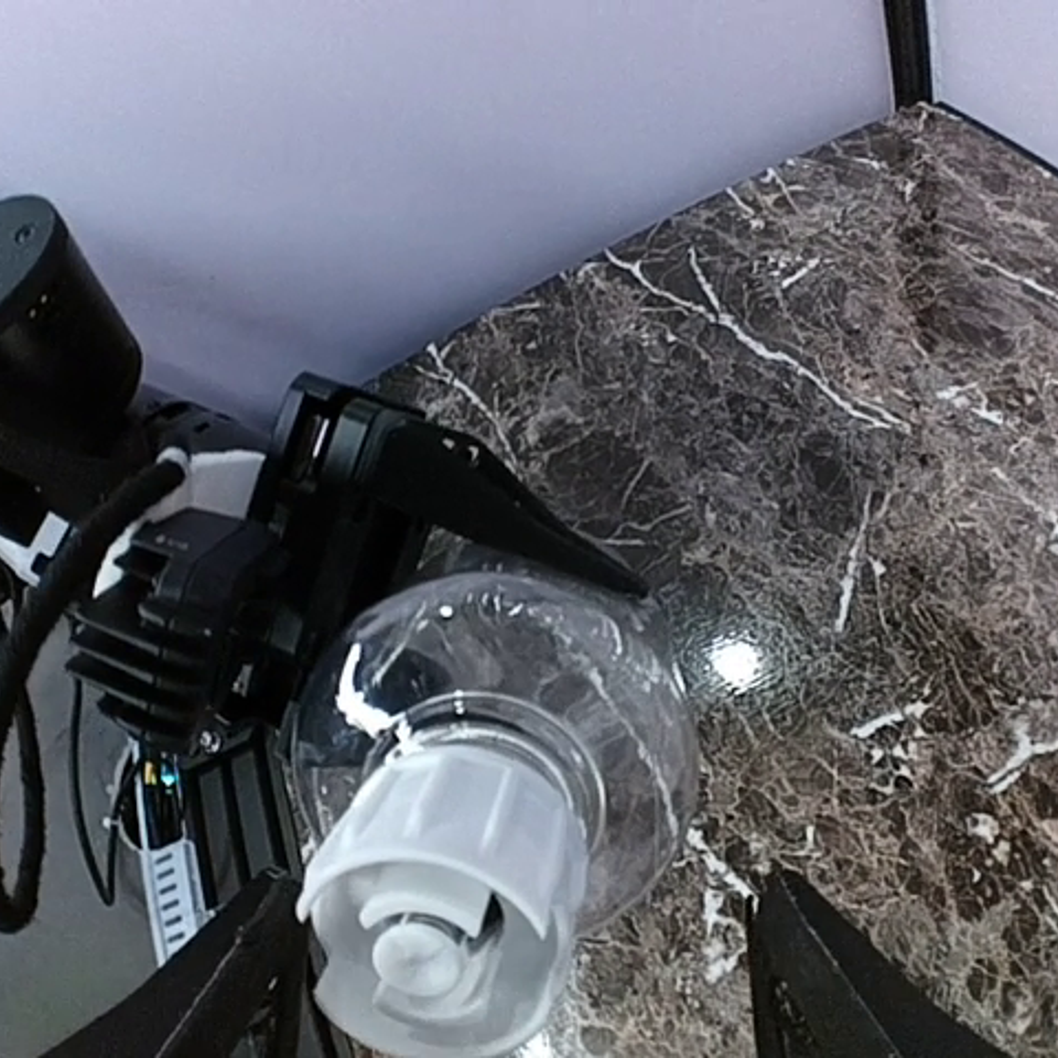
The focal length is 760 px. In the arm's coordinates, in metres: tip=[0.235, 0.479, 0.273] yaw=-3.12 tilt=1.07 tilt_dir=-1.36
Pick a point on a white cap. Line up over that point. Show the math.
White cap: at (444, 909)
Going straight down, the gripper lands at: (530, 914)
Offset right in the picture ≈ 0.001 m
Offset up in the picture ≈ -0.002 m
Picture right, in the arm's axes = (cos(yaw), sin(yaw)) = (cos(-3.12), sin(-3.12)) = (-1.000, -0.022)
Picture up, in the arm's axes = (-sin(yaw), cos(yaw)) = (0.022, -1.000)
Move = offset right · picture right + offset up · picture up = 0.001 · (-1.000, -0.022) + (-0.002) · (0.022, -1.000) = (-0.001, 0.002) m
Goal = tip + move = (0.235, 0.479) + (-0.001, 0.002) = (0.234, 0.481) m
Length of the move = √((-0.001)² + 0.002²) = 0.002 m
Already lined up (within 0.02 m)? 0.002 < 0.02, so yes
